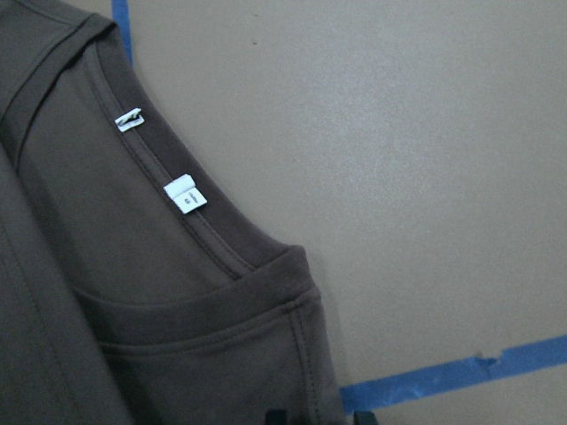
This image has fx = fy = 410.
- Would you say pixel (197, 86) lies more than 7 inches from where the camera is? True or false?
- True
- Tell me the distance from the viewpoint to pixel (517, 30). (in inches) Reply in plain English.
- 8.8 inches, roughly.
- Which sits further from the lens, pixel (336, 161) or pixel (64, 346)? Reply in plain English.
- pixel (336, 161)
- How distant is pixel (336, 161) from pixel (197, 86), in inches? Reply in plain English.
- ~3.4 inches
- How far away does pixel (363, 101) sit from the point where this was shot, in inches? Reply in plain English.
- Close to 8.3 inches.
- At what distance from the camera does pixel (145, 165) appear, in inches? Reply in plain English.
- Maybe 8.0 inches.
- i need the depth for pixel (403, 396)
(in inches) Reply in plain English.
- Its depth is about 6.2 inches.
